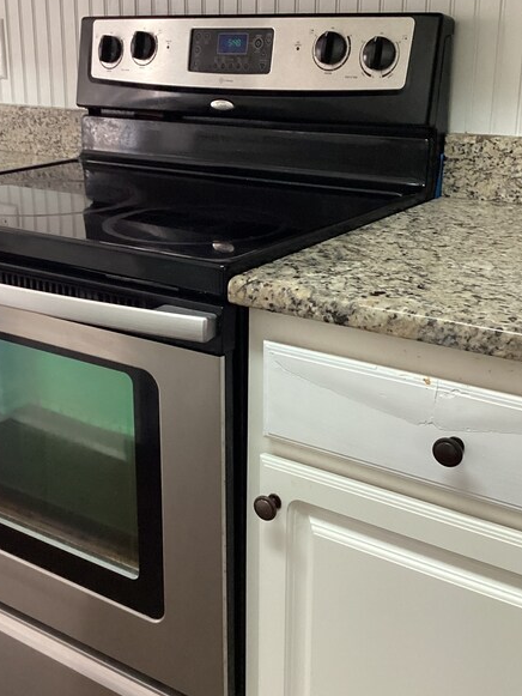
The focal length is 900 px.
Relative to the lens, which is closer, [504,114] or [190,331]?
[190,331]

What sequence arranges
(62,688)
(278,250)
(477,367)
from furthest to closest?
(62,688), (278,250), (477,367)

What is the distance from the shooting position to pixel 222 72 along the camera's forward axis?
1464mm

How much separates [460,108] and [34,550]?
2.98 feet

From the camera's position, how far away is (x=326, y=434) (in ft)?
3.21

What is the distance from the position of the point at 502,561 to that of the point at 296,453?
24 centimetres

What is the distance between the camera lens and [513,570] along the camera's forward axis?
0.91m

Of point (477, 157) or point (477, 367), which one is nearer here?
point (477, 367)

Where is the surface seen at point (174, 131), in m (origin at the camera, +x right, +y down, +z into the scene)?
(-0.15, -0.37, 1.53)

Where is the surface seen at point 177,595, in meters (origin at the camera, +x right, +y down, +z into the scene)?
(-0.10, 0.31, 1.14)

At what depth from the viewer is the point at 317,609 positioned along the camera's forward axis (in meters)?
1.06

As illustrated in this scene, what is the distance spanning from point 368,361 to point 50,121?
116cm

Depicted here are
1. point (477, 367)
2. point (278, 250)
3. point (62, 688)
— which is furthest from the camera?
point (62, 688)

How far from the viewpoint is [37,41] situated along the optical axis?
1.83 metres

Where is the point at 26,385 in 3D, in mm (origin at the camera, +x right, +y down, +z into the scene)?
(-325, 52, 1245)

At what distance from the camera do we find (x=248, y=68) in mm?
1438

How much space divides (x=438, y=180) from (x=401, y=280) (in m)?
0.48

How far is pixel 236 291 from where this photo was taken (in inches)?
38.0

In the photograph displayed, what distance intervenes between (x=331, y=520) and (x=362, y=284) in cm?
27

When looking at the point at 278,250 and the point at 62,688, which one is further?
the point at 62,688

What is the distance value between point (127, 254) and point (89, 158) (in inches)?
27.0

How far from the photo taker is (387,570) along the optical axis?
990 millimetres

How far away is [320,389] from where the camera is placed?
97cm
